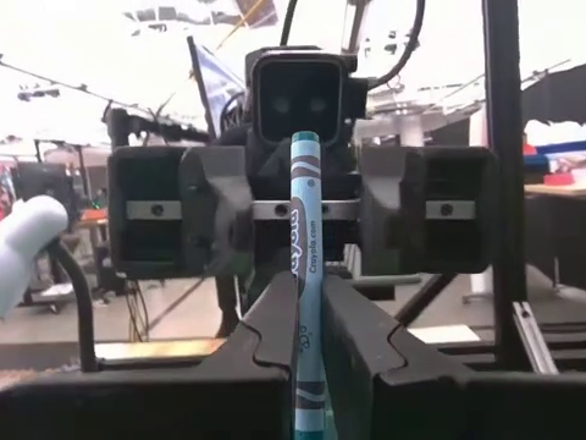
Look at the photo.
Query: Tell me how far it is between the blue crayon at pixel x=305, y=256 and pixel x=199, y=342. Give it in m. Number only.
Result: 0.747
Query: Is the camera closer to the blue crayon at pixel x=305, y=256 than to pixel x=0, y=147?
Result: Yes.
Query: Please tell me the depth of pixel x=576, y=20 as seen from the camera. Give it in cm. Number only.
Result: 296.4
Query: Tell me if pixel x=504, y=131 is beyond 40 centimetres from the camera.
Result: Yes.
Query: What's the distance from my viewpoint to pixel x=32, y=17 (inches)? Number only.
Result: 125.2
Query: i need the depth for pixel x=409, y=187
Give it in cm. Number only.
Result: 17.9
